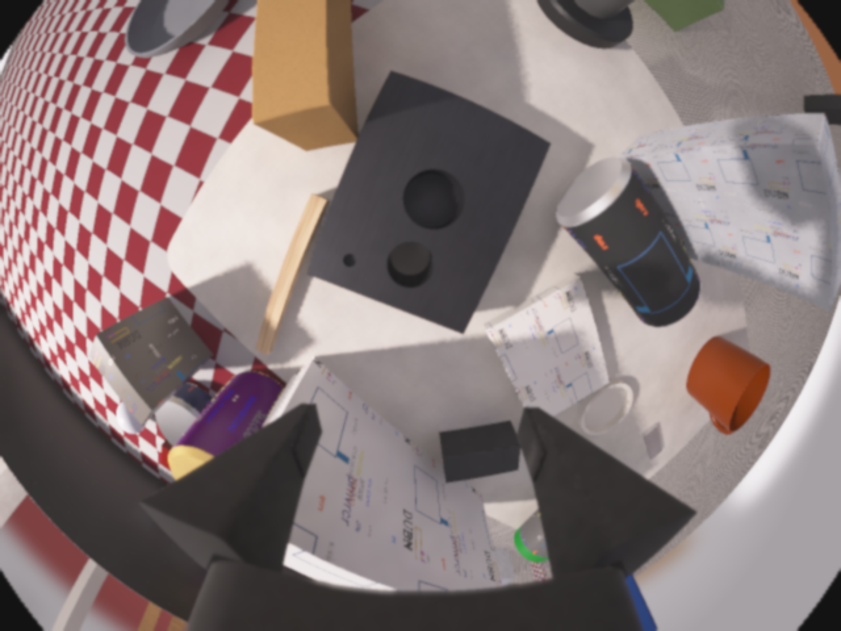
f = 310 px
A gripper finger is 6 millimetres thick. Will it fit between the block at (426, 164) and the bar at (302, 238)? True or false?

True

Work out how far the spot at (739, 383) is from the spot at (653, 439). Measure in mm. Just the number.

140

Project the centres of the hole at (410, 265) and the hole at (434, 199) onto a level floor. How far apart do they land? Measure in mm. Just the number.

41

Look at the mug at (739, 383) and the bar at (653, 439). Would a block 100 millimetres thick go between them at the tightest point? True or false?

False

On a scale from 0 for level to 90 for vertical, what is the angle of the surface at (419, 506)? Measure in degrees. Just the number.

90

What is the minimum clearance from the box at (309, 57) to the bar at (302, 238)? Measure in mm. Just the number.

32

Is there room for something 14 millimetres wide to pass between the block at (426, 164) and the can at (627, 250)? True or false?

True

